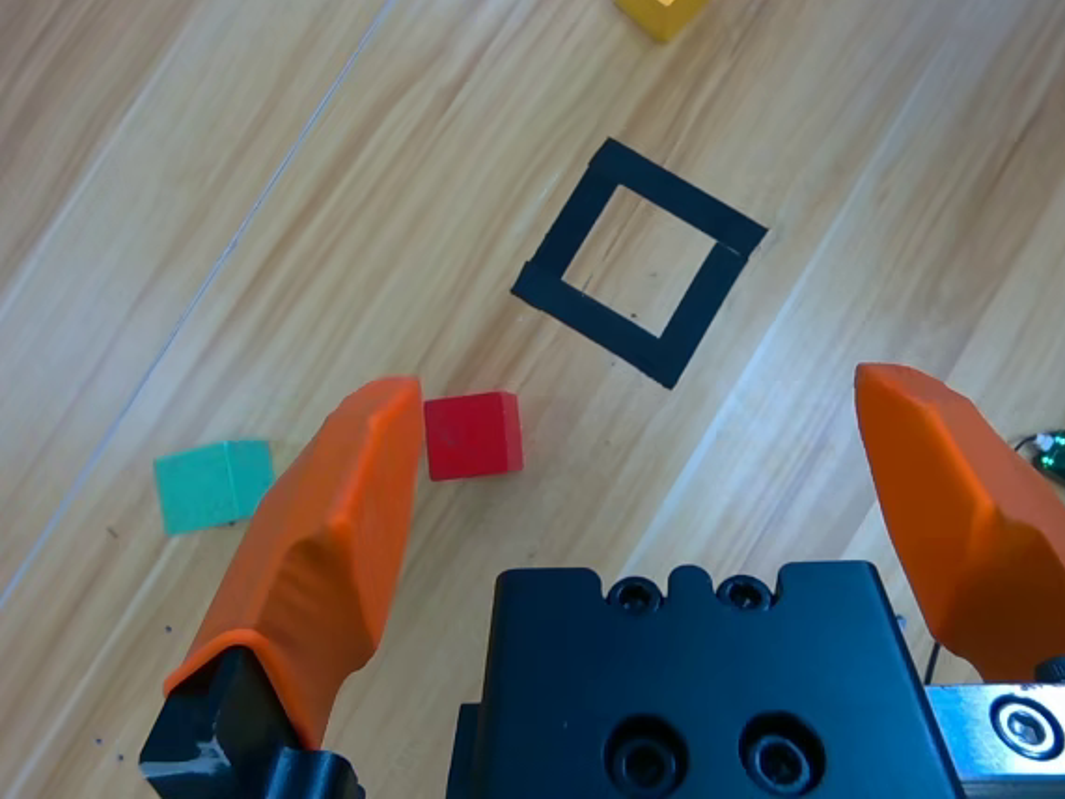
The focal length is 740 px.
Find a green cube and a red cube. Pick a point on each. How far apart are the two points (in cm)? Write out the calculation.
Green cube: pixel (211, 482), depth ≈ 36.5 cm
Red cube: pixel (472, 437), depth ≈ 35.6 cm
Difference in the image plane ≈ 13.5 cm
Depth difference = 36.5 − 35.6 = 0.9 cm
Distance = √(difference in the image plane² + depth difference²) = √(13.5² + 0.9²) = 13.5 cm
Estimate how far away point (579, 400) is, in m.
0.395
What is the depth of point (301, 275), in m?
0.415
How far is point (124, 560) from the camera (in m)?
0.406
